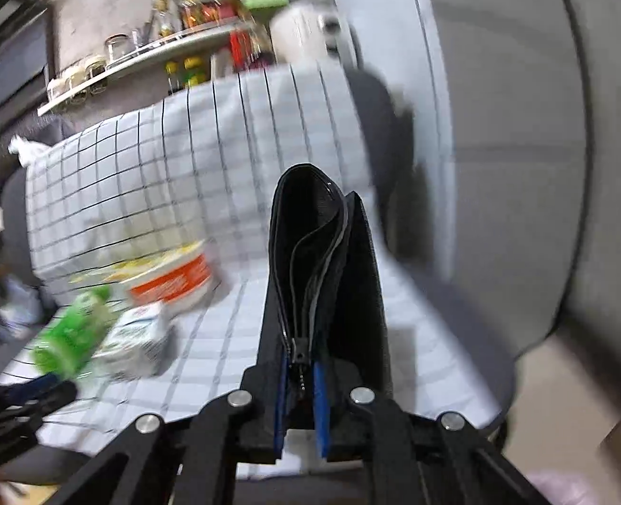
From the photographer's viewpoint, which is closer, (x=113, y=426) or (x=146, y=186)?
(x=113, y=426)

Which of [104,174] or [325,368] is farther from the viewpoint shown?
[104,174]

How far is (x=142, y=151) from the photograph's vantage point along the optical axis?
41.2 centimetres

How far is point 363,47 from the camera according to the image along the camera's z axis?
0.662 metres

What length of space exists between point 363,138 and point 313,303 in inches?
15.94

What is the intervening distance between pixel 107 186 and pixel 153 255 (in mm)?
152

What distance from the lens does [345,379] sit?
0.088m

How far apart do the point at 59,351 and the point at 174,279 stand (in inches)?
7.42

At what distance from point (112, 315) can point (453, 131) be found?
2.117ft

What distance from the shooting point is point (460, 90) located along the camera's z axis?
394 millimetres

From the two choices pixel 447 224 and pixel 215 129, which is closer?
pixel 215 129

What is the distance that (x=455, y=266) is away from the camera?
0.531 m

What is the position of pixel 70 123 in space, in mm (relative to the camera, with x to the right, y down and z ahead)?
(-878, -503, 738)

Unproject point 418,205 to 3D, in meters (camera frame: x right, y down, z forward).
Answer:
(0.241, -0.106, 0.619)

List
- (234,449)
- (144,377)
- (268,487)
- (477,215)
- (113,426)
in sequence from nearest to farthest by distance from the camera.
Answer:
(234,449) → (268,487) → (113,426) → (144,377) → (477,215)

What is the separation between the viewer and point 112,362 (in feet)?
0.801

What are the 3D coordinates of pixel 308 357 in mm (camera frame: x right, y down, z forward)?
(-1, 37, 100)

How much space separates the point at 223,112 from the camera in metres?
0.435

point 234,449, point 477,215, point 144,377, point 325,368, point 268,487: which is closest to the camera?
point 234,449

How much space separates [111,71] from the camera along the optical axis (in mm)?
617

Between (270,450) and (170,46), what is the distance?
95.4 cm

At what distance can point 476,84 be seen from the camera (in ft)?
1.281

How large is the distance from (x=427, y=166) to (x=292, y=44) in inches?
18.34
